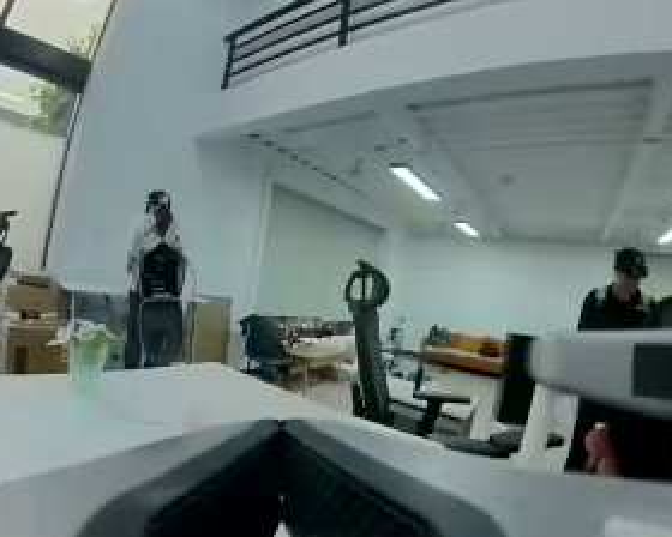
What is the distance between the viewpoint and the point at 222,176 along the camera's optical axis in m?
3.630

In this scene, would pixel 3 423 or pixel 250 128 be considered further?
pixel 250 128

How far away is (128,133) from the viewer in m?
2.744

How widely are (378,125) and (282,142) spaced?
1.260m

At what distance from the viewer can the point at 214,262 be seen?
3.669 m

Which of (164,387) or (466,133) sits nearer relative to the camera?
(164,387)

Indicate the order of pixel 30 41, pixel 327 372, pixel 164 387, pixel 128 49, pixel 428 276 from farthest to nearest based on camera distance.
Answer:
pixel 428 276 > pixel 327 372 > pixel 128 49 > pixel 30 41 > pixel 164 387

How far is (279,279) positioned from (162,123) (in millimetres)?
2354

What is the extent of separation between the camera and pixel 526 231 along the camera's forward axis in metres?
5.443

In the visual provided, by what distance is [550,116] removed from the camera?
258.2 centimetres

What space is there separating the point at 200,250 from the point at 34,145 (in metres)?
1.876

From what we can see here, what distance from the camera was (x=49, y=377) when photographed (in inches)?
23.68

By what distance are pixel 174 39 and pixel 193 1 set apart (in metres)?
0.572

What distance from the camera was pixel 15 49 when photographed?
6.356 ft

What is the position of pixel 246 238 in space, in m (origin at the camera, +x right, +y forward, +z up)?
(-1.011, 3.991, 0.335)

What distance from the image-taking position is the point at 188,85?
3152 mm

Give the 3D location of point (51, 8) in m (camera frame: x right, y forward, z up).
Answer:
(-2.445, 2.107, 2.323)

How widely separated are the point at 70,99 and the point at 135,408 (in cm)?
323.8

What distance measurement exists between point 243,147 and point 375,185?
207.9 centimetres

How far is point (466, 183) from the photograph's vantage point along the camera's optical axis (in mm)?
4266

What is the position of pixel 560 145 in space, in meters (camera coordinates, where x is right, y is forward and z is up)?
(2.055, 2.997, 1.061)

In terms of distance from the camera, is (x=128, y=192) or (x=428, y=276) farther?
(x=428, y=276)

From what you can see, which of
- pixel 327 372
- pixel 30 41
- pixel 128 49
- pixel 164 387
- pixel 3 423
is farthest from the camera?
pixel 327 372
